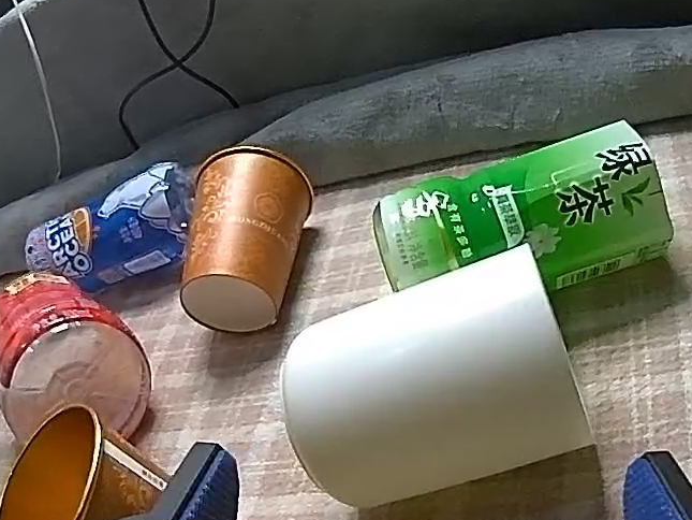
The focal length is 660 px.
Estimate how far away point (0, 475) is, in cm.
33.3
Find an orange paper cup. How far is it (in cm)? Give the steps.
Position in the image: (250, 191)
Opposite edges: (233, 330), (260, 149)
Apparent span = √((260 − 233)² + (330 − 149)²) = 183 px
Real span ≈ 9.9 cm
Depth = focal length × real span ÷ apparent span = 660 × 9.9 ÷ 183 = 35.7 cm
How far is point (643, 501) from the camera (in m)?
0.107
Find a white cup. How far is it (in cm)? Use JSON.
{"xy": [447, 380], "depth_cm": 19.9}
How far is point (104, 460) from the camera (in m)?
0.178
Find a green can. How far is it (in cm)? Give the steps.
Position in the image: (584, 201)
Opposite edges: (384, 266), (661, 184)
Apparent span = √((661 − 384)² + (266 − 184)²) = 289 px
Real span ≈ 11.5 cm
Depth = focal length × real span ÷ apparent span = 660 × 11.5 ÷ 289 = 26.3 cm
